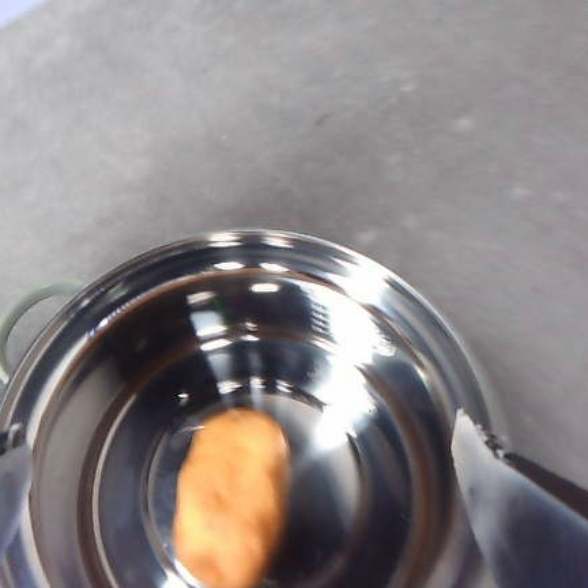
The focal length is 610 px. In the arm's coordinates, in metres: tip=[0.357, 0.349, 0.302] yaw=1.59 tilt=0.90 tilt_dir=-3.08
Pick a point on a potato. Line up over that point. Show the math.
Potato: pixel (233, 497)
Going straight down, the gripper lands at: (266, 574)
Error right in the image ≈ -0.015 m
Error up in the image ≈ 0.032 m
Image right, in the arm's axes = (cos(yaw), sin(yaw)) = (cos(1.59), sin(1.59)) = (-0.019, 1.000)
Image up, in the arm's axes = (-sin(yaw), cos(yaw)) = (-1.000, -0.019)
Move = error right × image right + error up × image up = -0.015 × (-0.019, 1.000) + 0.032 × (-1.000, -0.019) = (-0.032, -0.016) m
New position = tip + move = (0.357, 0.349) + (-0.032, -0.016) = (0.325, 0.333) m
Length of the move = √((-0.032)² + (-0.016)²) = 0.036 m
Lined up to begin with (within 0.02 m)? 0.036 ≥ 0.02, so no
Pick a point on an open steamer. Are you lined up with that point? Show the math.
Open steamer: pixel (346, 328)
Going straight down, the gripper lands at: (266, 574)
Error right in the image ≈ 0.045 m
Error up in the image ≈ 0.119 m
Image right, in the arm's axes = (cos(yaw), sin(yaw)) = (cos(1.59), sin(1.59)) = (-0.019, 1.000)
Image up, in the arm's axes = (-sin(yaw), cos(yaw)) = (-1.000, -0.019)
Move = error right × image right + error up × image up = 0.045 × (-0.019, 1.000) + 0.119 × (-1.000, -0.019) = (-0.120, 0.043) m
New position = tip + move = (0.357, 0.349) + (-0.120, 0.043) = (0.237, 0.392) m
Length of the move = √((-0.120)² + 0.043²) = 0.127 m
Lined up (within 0.02 m)? 0.127 ≥ 0.02, so no
